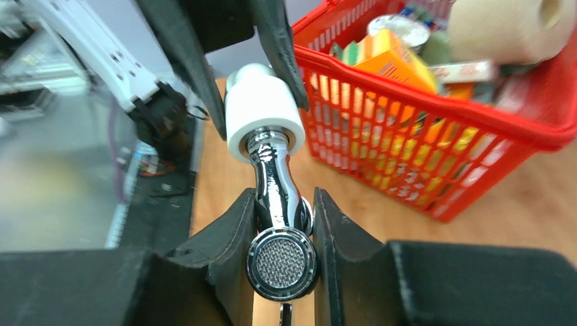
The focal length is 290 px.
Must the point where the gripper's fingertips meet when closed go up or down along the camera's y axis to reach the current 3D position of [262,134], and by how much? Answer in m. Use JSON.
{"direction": "up", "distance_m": 0.030}

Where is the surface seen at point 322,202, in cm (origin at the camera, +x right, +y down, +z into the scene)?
(1.5, 1.7, 12.1)

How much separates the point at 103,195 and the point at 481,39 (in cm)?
65.3

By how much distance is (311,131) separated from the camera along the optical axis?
0.477 meters

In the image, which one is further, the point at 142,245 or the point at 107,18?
the point at 107,18

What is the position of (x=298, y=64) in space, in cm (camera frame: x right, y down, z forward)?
(1.6, -11.9, 36.0)

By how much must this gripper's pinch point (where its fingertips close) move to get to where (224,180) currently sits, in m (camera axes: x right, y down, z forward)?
(-0.104, 0.017, 0.381)

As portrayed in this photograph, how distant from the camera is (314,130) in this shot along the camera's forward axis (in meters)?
0.467

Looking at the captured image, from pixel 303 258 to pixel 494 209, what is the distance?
0.487 meters

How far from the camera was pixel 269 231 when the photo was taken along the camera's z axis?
103mm

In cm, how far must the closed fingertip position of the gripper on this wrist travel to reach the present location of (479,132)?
24.2

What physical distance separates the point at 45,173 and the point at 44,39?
60.1cm

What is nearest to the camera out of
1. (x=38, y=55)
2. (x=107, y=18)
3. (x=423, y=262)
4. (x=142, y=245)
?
(x=423, y=262)

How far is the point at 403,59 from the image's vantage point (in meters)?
0.388

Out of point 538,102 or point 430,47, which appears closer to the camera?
point 538,102

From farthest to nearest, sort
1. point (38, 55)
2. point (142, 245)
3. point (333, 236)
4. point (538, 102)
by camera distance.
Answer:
point (38, 55) > point (142, 245) > point (538, 102) > point (333, 236)

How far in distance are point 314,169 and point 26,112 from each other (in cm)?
69.0

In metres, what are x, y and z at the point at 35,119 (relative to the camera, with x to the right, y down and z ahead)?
(-0.584, -0.097, 0.675)

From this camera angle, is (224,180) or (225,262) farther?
(224,180)

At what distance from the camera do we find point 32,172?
0.568 meters

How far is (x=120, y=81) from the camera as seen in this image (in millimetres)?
422

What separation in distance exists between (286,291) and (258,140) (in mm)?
66

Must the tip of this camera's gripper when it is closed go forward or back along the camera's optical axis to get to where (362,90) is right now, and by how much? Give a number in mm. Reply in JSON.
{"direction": "forward", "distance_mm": 193}

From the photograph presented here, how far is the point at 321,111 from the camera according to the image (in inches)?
16.38

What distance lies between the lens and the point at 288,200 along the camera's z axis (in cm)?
12.1

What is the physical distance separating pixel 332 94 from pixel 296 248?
0.306 m

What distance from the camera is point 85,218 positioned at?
49.4 cm
